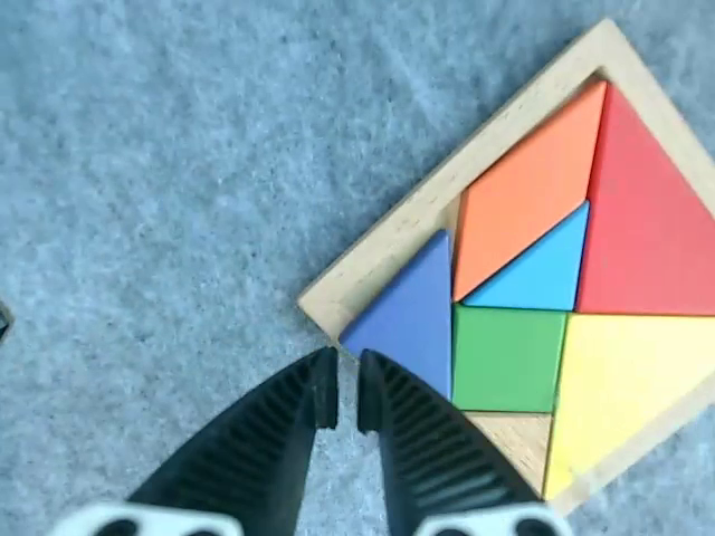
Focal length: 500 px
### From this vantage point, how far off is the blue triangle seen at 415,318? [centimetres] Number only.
15.3

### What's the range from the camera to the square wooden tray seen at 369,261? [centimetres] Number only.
15.1

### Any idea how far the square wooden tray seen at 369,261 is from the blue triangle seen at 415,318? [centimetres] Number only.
2.2

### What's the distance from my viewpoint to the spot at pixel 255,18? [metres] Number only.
0.142

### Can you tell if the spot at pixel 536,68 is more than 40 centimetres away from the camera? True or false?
False.

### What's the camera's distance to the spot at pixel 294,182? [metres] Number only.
0.153

